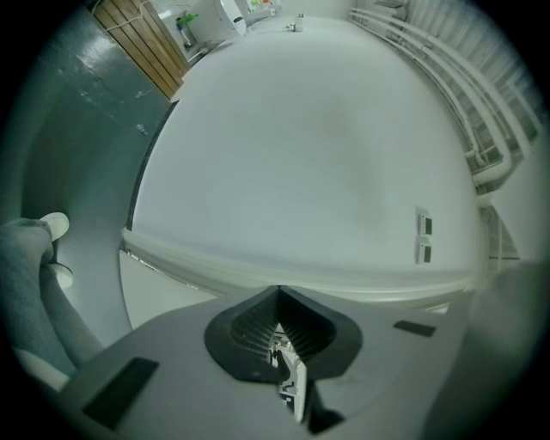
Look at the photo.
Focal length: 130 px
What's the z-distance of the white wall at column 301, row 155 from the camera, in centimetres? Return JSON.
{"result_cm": 41.7}
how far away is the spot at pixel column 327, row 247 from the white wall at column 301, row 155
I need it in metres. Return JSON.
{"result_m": 0.324}
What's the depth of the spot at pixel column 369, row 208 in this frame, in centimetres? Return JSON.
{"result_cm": 37.5}
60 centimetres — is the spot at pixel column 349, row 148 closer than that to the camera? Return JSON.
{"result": true}
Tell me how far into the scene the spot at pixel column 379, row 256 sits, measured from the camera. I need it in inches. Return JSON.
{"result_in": 14.0}
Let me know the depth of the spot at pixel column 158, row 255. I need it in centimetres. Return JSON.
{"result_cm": 42.4}
